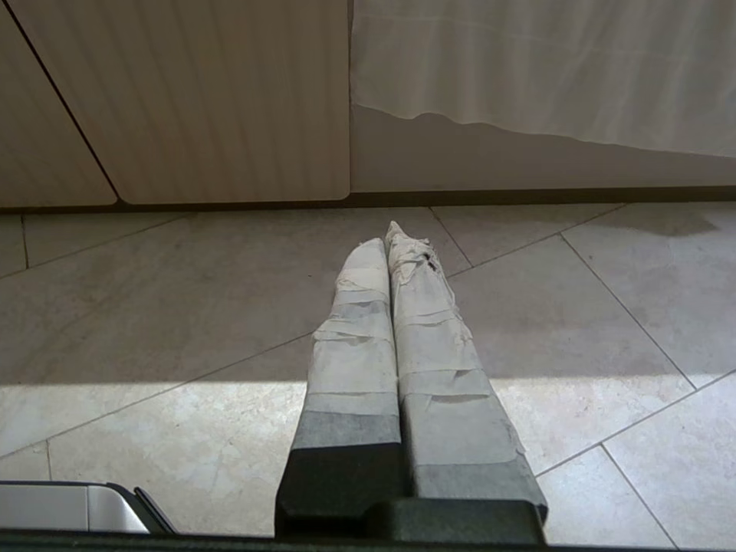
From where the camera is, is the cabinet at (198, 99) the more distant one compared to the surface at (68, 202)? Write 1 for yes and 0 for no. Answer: 0
